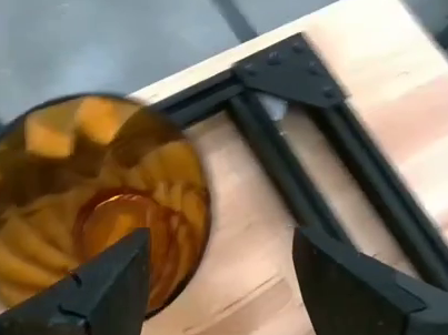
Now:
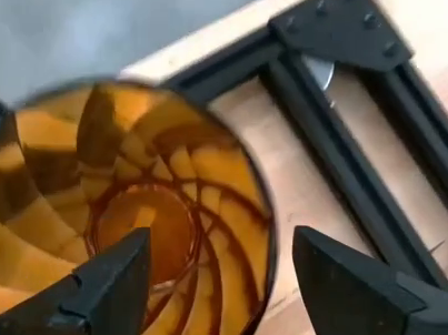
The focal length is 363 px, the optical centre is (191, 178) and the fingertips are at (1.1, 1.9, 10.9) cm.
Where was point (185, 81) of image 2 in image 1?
[163, 109]
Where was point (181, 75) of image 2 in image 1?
[161, 105]
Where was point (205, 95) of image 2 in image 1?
[179, 122]
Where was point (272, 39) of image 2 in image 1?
[234, 80]
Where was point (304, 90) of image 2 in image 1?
[259, 121]
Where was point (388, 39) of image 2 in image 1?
[328, 83]
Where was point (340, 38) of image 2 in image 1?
[290, 81]
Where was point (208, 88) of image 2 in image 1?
[182, 116]
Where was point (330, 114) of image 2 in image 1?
[279, 140]
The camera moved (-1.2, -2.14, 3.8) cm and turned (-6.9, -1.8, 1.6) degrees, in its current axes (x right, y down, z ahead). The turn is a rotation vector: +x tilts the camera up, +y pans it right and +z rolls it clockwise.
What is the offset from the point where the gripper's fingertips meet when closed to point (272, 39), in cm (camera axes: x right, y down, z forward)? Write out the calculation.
Same point in image 1: (234, 80)
Lens distortion: small
Corrected for the turn = (234, 80) rotated by (6.9, 1.8, -1.6) degrees = (244, 29)
Disparity in x = 244 - 272 = -28 px
Pixels from centre = 244 - 191 = 53 px
Depth = (focal length × move right - pixels from centre × move ahead) / disparity = (363 × (-1.2) - 53 × 3.8) / (-28) = (-435.6 - 201.4) / (-28) = -637 / (-28) = 22.8 cm
Right of the camera = (x - centre x) × depth / focal length = (272 - 191) × 22.8 / 363 = 5.1 cm
Down from the camera = (y - centre y) × depth / focal length = (39 - 178) × 22.8 / 363 = -8.7 cm
From the fingertips = (right, down, depth) - fingertips = (5.1, -8.7, 22.8) - (1.1, 1.9, 10.9) = (4.0, -10.6, 11.9) cm
Between the fingers? no
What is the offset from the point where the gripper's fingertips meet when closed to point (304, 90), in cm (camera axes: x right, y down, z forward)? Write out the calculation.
Same point in image 1: (259, 121)
Lens distortion: small
Corrected for the turn = (259, 121) rotated by (6.9, 1.8, -1.6) degrees = (271, 72)
Disparity in x = 271 - 304 = -33 px
Pixels from centre = 271 - 191 = 80 px
Depth = (focal length × move right - pixels from centre × move ahead) / disparity = (363 × (-1.2) - 80 × 3.8) / (-33) = (-435.6 - 304) / (-33) = -739.6 / (-33) = 22.4 cm
Right of the camera = (x - centre x) × depth / focal length = (304 - 191) × 22.4 / 363 = 7.0 cm
Down from the camera = (y - centre y) × depth / focal length = (90 - 178) × 22.4 / 363 = -5.4 cm
From the fingertips = (right, down, depth) - fingertips = (7.0, -5.4, 22.4) - (1.1, 1.9, 10.9) = (5.9, -7.3, 11.5) cm
Between the fingers? no
